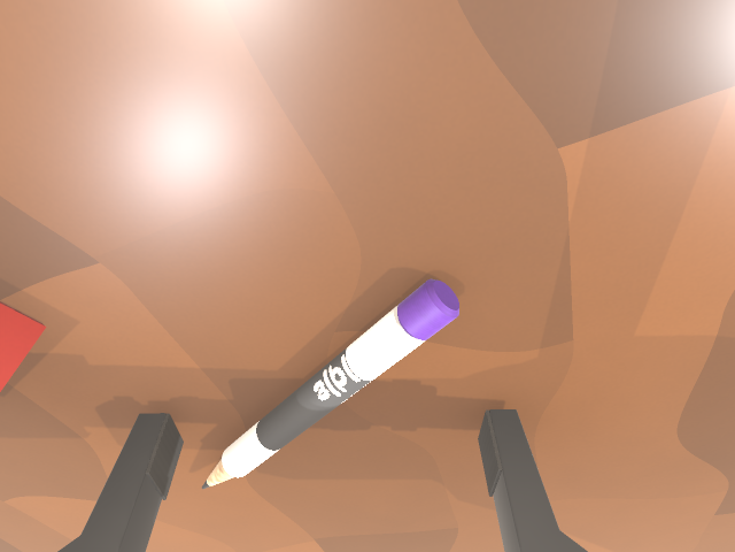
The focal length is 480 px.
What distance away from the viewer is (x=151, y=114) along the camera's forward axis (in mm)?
71

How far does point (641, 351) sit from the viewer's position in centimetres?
10.5

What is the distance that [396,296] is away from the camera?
95mm

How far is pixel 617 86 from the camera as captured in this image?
68mm

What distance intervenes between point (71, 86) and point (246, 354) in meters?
0.061

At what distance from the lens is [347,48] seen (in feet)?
0.213

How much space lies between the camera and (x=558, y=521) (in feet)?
0.531

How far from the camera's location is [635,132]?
0.072 meters

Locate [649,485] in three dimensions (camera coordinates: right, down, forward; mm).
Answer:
(86, 64, 145)

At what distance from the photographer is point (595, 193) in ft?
0.260

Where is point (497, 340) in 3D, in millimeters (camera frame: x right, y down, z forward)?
(28, 14, 103)

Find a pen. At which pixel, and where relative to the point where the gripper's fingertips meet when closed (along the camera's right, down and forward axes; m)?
(341, 377), offset (0.004, -0.017, -0.021)
